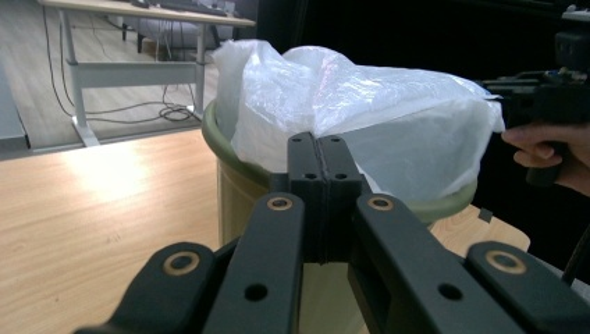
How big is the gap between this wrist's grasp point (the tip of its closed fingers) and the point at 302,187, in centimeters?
2.4

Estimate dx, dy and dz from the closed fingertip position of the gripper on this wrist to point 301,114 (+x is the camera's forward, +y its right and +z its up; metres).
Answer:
(0.035, -0.002, 0.020)

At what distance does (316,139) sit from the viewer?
0.398 ft

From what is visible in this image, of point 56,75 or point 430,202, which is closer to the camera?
point 430,202

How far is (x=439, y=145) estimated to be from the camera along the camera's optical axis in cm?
16.1

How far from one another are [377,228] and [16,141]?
1.907 m

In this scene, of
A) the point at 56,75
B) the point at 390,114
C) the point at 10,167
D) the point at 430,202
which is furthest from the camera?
the point at 56,75

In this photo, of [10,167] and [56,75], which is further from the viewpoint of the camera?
[56,75]

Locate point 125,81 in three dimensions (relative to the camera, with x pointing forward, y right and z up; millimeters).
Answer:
(1764, -993, 504)

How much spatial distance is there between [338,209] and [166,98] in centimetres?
257.3

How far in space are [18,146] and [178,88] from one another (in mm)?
1326

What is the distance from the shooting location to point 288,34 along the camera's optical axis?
5.515ft

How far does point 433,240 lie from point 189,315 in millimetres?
49

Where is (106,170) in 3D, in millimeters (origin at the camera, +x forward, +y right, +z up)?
(464, -291, -5)

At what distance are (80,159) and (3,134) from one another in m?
1.375

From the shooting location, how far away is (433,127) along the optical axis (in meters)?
0.156

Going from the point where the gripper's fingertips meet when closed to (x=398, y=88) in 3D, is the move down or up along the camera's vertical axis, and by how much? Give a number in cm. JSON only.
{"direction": "up", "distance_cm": 3.7}

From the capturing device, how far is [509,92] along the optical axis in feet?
0.885

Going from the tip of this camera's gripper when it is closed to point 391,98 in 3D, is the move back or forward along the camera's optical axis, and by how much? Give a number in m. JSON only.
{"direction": "forward", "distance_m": 0.045}

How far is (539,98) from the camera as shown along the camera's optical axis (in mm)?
254

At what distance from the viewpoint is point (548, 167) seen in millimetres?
299

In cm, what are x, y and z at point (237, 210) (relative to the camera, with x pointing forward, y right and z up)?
(21.2, -4.0, -3.1)

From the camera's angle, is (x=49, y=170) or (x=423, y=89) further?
(x=49, y=170)

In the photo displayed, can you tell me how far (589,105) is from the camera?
9.79 inches

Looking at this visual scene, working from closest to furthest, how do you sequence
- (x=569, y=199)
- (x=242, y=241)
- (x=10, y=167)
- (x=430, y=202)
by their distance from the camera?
(x=242, y=241) < (x=430, y=202) < (x=10, y=167) < (x=569, y=199)

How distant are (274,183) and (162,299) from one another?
0.052m

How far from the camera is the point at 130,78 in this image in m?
1.772
